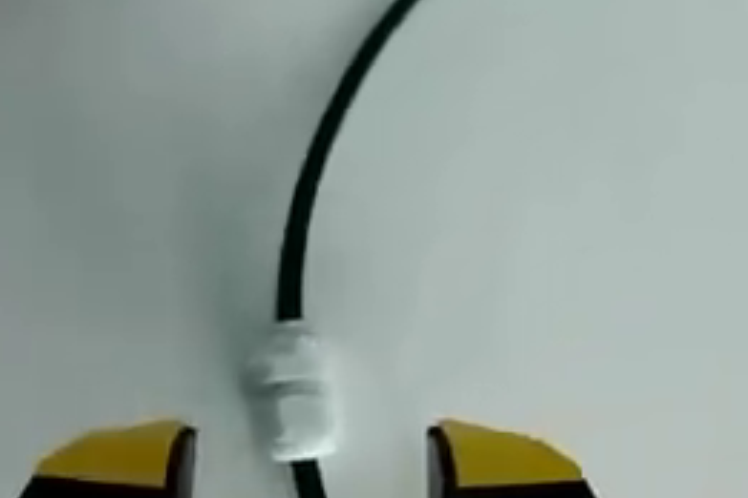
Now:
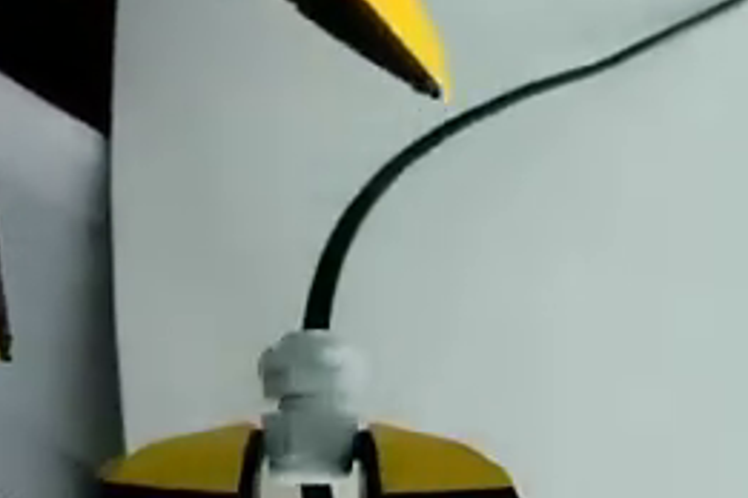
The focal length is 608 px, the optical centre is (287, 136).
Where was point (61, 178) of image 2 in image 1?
out of view
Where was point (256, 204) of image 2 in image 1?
[105, 75]
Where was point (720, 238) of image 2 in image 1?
[729, 112]
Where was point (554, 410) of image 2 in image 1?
[511, 345]
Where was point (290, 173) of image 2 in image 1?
[151, 36]
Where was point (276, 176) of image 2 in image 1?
[133, 41]
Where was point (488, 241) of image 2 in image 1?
[407, 107]
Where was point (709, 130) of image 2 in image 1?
out of view
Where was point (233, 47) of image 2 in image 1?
out of view
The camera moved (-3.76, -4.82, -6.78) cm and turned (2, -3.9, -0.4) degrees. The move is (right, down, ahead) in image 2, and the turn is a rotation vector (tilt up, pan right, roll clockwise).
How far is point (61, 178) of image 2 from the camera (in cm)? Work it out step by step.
Same point in image 1: out of view, so can't triangulate
Depth by eye: about 31.8 cm
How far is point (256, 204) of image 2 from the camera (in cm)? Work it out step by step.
Same point in image 1: (105, 75)
Lens distortion: small
Corrected for the turn = (105, 75) rotated by (-2, 3.9, 0.4) degrees = (150, 96)
Parallax in y = 96 - 204 = -108 px
Pixels from centre = 96 - 136 = -40 px
Depth = (focal length * move down - pixels from centre * move ahead) / parallax = (608 * (-4.82) - (-40) * (-6.78)) / (-108) = (-2930.56 - 271.2) / (-108) = -3201.76 / (-108) = 29.6 cm
